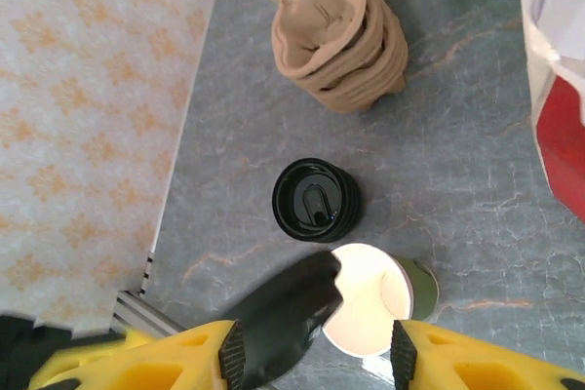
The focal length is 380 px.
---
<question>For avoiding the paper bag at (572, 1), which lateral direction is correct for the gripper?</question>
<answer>left</answer>
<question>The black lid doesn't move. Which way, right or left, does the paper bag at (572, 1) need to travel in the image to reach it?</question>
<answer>left</answer>
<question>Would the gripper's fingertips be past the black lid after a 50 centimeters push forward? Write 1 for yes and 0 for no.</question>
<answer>1</answer>
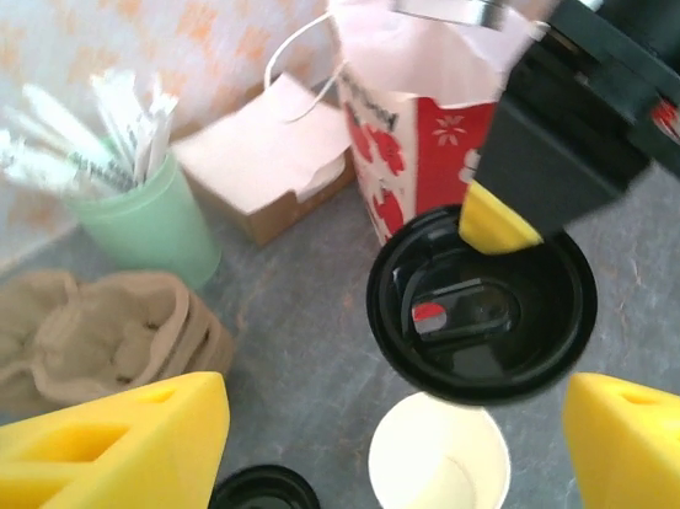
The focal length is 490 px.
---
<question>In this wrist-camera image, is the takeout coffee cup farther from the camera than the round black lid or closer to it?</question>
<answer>farther</answer>
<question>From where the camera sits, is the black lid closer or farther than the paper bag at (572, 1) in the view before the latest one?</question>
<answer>farther</answer>
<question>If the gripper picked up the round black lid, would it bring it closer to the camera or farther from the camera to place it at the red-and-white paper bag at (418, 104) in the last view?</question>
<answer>farther</answer>
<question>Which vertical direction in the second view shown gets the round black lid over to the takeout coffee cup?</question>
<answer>down</answer>
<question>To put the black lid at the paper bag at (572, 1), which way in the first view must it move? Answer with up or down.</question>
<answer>up</answer>
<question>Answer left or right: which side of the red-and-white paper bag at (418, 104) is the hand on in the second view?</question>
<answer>left</answer>
